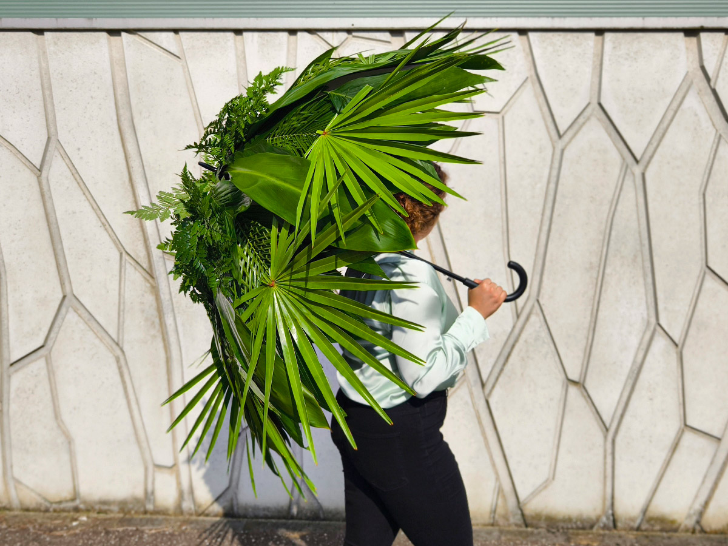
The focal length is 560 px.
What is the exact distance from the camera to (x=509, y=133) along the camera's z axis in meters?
2.29

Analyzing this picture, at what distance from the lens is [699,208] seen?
2.28 metres

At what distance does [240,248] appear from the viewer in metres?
1.05

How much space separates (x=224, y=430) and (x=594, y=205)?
1.86m

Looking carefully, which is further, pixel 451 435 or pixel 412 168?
pixel 451 435

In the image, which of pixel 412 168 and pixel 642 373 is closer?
pixel 412 168

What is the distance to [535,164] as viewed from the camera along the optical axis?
2297 millimetres

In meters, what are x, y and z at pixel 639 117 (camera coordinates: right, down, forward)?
(1.11, -0.62, 2.25)

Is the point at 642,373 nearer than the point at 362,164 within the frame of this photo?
No

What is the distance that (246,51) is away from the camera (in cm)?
226

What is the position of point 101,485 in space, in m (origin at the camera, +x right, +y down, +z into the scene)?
(-1.20, 0.97, 2.56)

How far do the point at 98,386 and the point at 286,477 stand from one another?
94cm

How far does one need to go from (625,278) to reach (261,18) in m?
1.82

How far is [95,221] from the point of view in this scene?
2385mm

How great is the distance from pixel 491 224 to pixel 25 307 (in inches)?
80.5

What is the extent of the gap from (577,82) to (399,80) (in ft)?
4.98

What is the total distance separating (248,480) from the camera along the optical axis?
2496 millimetres

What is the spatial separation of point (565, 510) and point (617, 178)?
145 centimetres

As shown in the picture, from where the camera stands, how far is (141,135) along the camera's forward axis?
2.32 m

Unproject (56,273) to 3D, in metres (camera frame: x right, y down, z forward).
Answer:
(-1.33, 0.00, 2.42)

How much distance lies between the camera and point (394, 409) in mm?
1368
